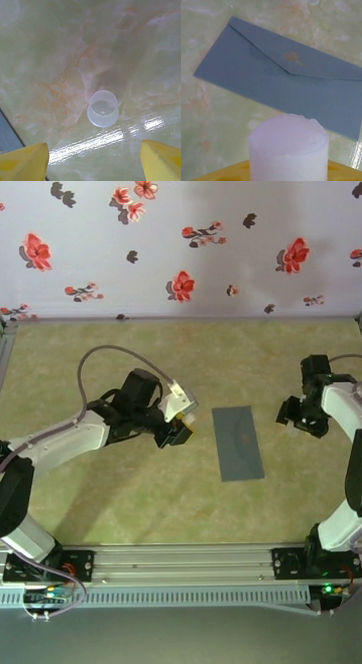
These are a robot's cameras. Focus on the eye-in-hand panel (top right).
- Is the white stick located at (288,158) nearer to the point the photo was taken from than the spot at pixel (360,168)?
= yep
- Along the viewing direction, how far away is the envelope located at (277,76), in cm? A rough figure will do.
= 25
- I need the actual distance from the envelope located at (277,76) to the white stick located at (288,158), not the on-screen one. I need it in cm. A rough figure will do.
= 21
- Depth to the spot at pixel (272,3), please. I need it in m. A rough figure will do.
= 0.31
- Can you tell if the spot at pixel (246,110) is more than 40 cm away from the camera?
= nope
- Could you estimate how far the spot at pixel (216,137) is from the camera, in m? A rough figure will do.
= 0.22
